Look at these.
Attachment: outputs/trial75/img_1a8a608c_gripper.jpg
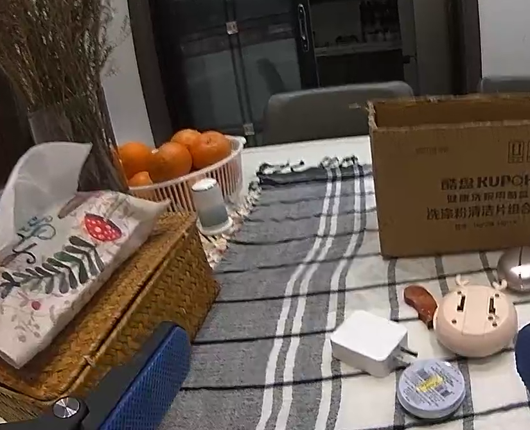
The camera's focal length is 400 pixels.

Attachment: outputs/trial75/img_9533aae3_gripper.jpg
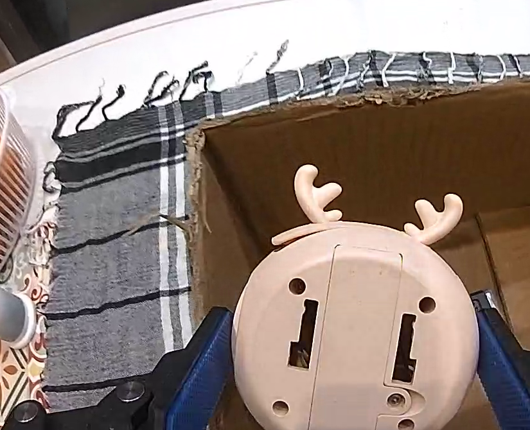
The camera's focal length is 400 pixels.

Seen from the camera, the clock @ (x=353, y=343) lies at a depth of 94 mm.
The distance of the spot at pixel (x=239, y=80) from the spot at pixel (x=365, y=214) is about 215 mm.
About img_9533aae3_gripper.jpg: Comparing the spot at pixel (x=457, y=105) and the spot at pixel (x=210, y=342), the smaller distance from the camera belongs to the spot at pixel (x=210, y=342).
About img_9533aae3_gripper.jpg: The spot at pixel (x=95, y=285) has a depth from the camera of 305 mm.
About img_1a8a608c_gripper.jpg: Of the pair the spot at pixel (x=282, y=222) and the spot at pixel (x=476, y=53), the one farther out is the spot at pixel (x=476, y=53).
